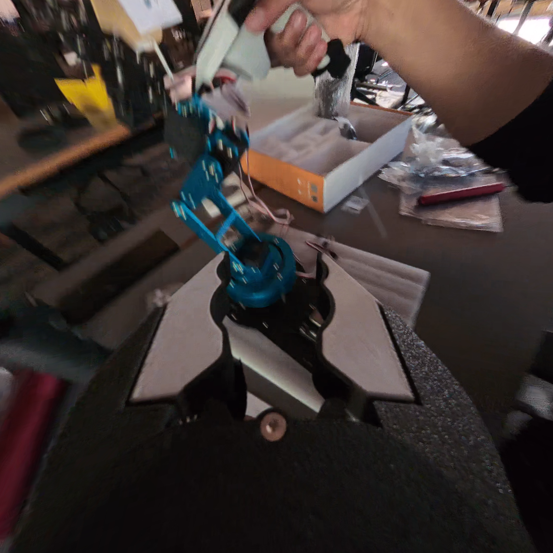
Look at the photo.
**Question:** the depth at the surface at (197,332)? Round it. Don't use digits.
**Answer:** Eight centimetres

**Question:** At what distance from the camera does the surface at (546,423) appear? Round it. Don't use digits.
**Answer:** Twenty-seven centimetres

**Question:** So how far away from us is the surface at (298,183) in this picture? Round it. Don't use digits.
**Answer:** Fifty-one centimetres

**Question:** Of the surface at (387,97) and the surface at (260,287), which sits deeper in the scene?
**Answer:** The surface at (387,97)

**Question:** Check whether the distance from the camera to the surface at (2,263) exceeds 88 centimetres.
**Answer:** Yes

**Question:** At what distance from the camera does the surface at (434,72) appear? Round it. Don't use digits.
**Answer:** Twenty-six centimetres

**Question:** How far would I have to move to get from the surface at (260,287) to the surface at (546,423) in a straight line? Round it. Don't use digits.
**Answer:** Thirty-eight centimetres

